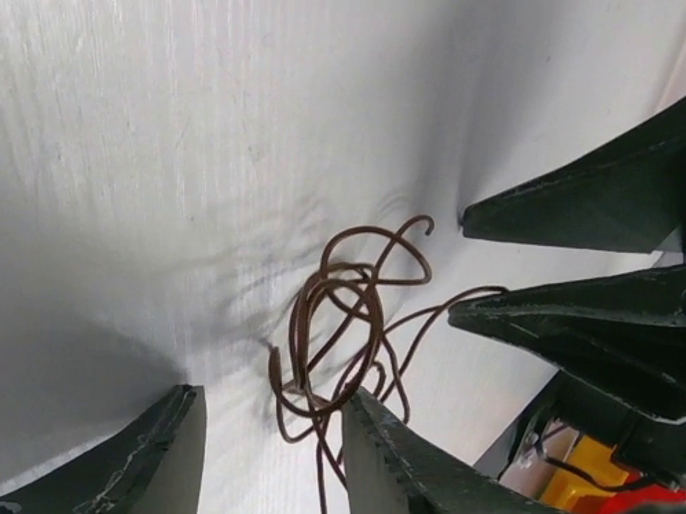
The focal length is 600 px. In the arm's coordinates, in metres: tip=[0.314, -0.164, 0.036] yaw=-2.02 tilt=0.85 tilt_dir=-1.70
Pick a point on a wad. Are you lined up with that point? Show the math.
Wad: at (345, 327)
Where the gripper would land if lowered straight down: (222, 367)
Error right in the picture ~ 0.052 m
Error up in the picture ~ -0.014 m (measured parallel to the ground, though from here the point appears above the landing spot)
Picture right, in the arm's axes = (cos(yaw), sin(yaw)) = (cos(-2.02), sin(-2.02)) = (-0.434, -0.901)
Picture up, in the arm's axes = (-sin(yaw), cos(yaw)) = (0.901, -0.434)
Move = error right * picture right + error up * picture up = 0.052 * (-0.434, -0.901) + (-0.014) * (0.901, -0.434) = (-0.035, -0.041) m
Target = tip + move = (0.314, -0.164) + (-0.035, -0.041) = (0.279, -0.205) m
Length of the move = sqrt((-0.035)**2 + (-0.041)**2) = 0.054 m
Lined up (within 0.02 m)? 0.054 >= 0.02, so no
